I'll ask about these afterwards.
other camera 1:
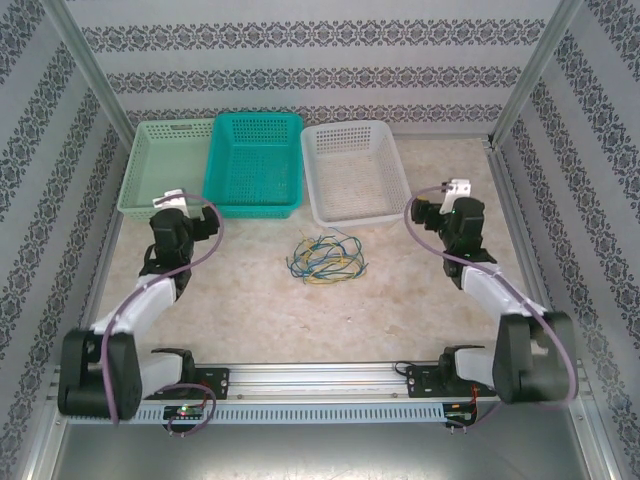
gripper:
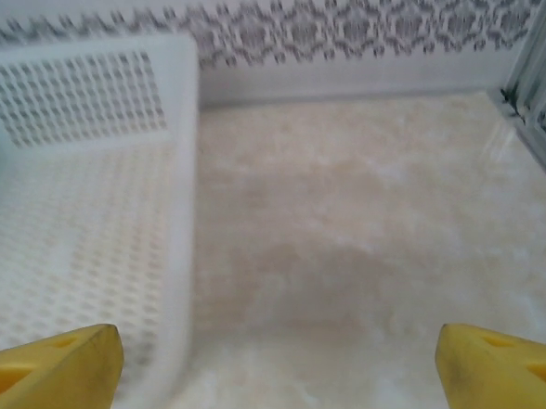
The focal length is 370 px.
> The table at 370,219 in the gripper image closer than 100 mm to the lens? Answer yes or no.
No
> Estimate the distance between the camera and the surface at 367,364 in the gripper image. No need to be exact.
Roughly 236 mm
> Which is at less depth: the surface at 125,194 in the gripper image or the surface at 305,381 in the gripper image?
The surface at 305,381 in the gripper image
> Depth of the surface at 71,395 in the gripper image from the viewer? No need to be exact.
Roughly 74 mm
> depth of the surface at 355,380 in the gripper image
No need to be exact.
Roughly 229 mm
